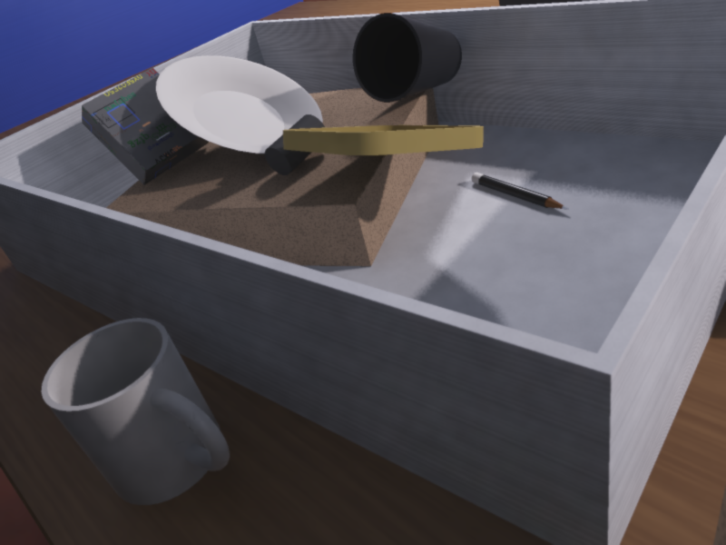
<question>How far away from the viewer does the pen @ (516, 191) sit (inches)? A rough figure will do.</question>
<answer>20</answer>
<question>Find the depth of point (295, 395). [inches] A rough figure will do.</question>
<answer>14</answer>
<question>quick q: the cup @ (398, 57) farther from cam than the tray @ (383, 139)?</question>
<answer>Yes.</answer>
<question>depth of the plate @ (232, 101)
[inches] A rough figure will do.</question>
<answer>23</answer>
<question>How far is point (218, 234) from where the picture was taken (inches)? A rough figure will do.</question>
<answer>20</answer>
<question>point (649, 73) further than 10 inches from cam</question>
<answer>Yes.</answer>
<question>Of point (432, 281) and point (400, 67), which lies nearer to the camera?</question>
<answer>point (432, 281)</answer>
<question>So how far away from us is point (613, 57) in this picture (inches)? A rough figure will do.</question>
<answer>20</answer>
